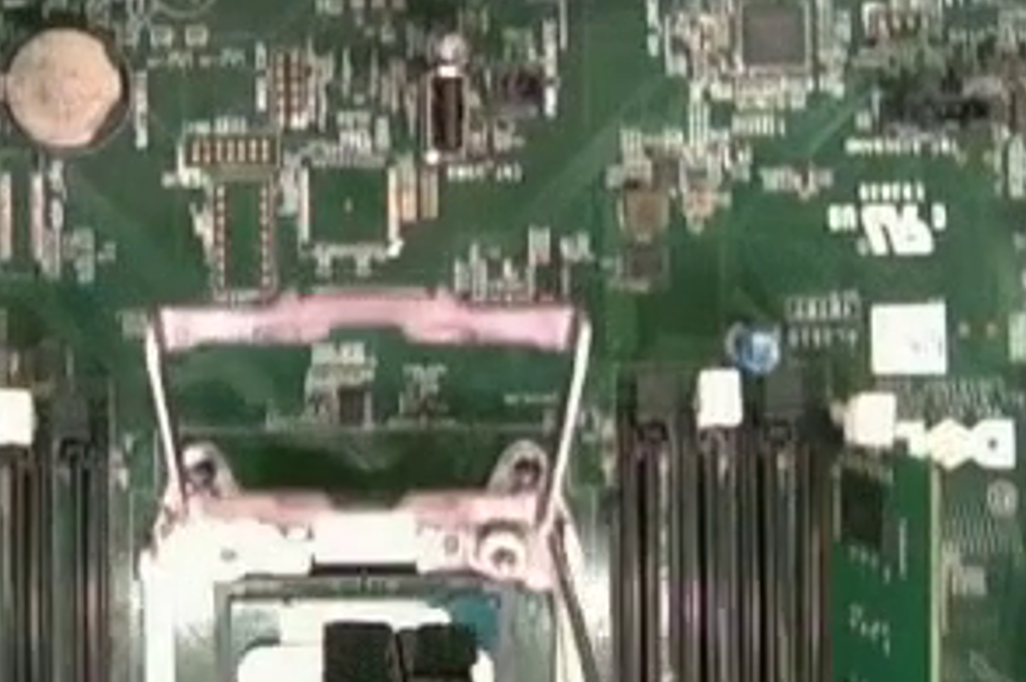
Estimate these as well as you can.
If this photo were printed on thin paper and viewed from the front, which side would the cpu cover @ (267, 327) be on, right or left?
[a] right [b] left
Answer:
[b] left
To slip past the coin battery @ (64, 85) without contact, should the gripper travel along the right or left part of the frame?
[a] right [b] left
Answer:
[a] right
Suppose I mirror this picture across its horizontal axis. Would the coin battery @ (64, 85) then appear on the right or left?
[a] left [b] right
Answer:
[a] left
